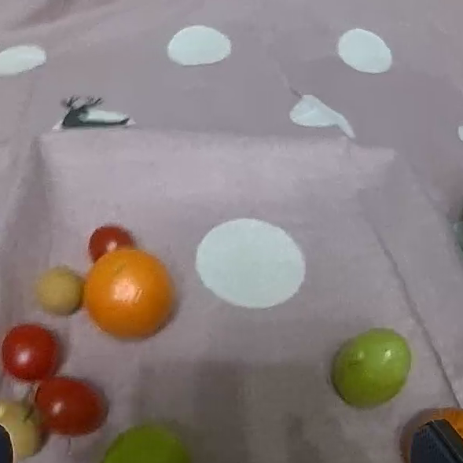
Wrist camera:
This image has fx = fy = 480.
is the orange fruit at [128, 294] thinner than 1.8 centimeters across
nope

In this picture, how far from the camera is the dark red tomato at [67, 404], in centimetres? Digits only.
20.0

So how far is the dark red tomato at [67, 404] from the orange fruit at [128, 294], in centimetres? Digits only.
6.3

